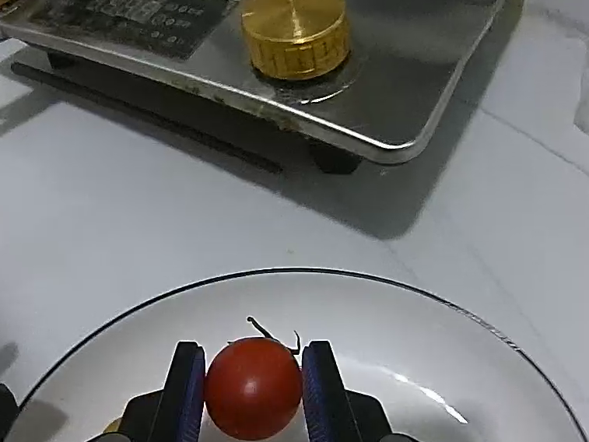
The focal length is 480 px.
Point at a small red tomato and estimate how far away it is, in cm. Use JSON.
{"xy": [255, 387], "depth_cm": 11.1}
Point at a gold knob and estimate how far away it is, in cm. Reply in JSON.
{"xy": [296, 29], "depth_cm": 15.2}
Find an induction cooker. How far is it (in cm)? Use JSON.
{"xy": [259, 55], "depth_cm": 16.3}
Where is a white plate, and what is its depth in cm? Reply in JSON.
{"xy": [508, 382], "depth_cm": 12.7}
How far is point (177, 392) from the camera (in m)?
0.097
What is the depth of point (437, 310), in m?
0.143
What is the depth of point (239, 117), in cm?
25.7
